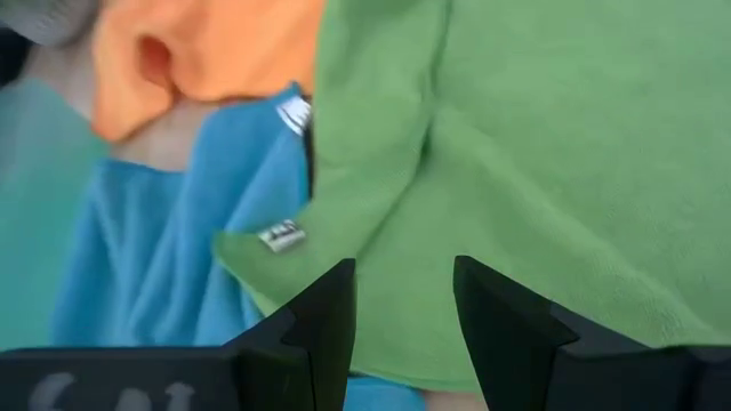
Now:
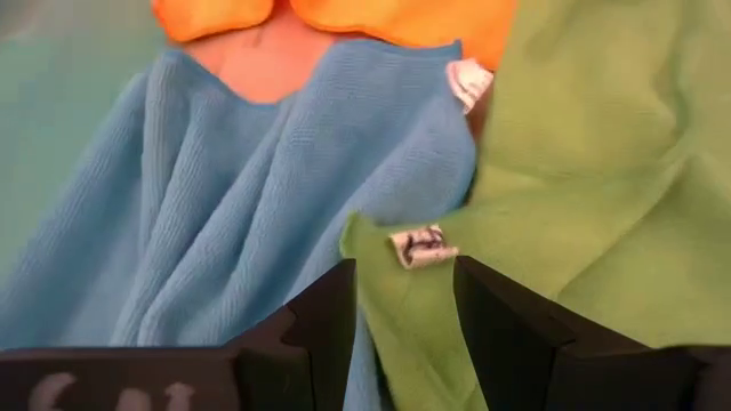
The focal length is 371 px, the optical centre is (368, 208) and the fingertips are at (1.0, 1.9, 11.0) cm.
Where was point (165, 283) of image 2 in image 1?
[134, 307]
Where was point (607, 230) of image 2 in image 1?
[392, 188]
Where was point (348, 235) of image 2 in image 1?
[219, 248]
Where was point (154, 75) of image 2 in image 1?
[96, 182]
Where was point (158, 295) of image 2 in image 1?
[131, 316]
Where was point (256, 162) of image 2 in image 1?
[174, 216]
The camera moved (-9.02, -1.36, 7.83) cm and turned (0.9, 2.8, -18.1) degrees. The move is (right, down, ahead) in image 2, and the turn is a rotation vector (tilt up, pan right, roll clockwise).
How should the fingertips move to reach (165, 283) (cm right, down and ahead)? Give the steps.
In image 1: (134, 307)
Lens distortion: small
With the camera's turn undone = (134, 307) rotated by (-0.9, -2.8, 18.1) degrees = (86, 233)
Shift in x = 86 - 165 = -79 px
Pixels from centre = 86 - 368 = -282 px
Depth = (focal length * move right - pixels from centre * move ahead) / shift = (371 * (-9.02) - (-282) * 7.83) / (-79) = (-3346.42 - (-2208.06)) / (-79) = -1138.36 / (-79) = 14.4 cm
Right of the camera = (x - centre x) * depth / focal length = (165 - 368) * 14.4 / 371 = -7.9 cm
Down from the camera = (y - centre y) * depth / focal length = (283 - 208) * 14.4 / 371 = 2.9 cm
Offset = (right, down, depth) - fingertips = (-7.9, 2.9, 14.4) - (1.0, 1.9, 11.0) = (-8.9, 1.0, 3.4) cm
Between the fingers? no
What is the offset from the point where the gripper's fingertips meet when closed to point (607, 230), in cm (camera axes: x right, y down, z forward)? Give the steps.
In image 1: (392, 188)
Lens distortion: small
With the camera's turn undone = (392, 188) rotated by (-0.9, -2.8, 18.1) degrees = (378, 199)
Shift in x = 378 - 607 = -229 px
Pixels from centre = 378 - 368 = 10 px
Depth = (focal length * move right - pixels from centre * move ahead) / shift = (371 * (-9.02) - 10 * 7.83) / (-229) = (-3346.42 - 78.3) / (-229) = -3424.72 / (-229) = 15.0 cm
Right of the camera = (x - centre x) * depth / focal length = (607 - 368) * 15.0 / 371 = 9.7 cm
Down from the camera = (y - centre y) * depth / focal length = (230 - 208) * 15.0 / 371 = 0.9 cm
Offset = (right, down, depth) - fingertips = (9.7, 0.9, 15.0) - (1.0, 1.9, 11.0) = (8.7, -1.0, 4.0) cm
Between the fingers? no
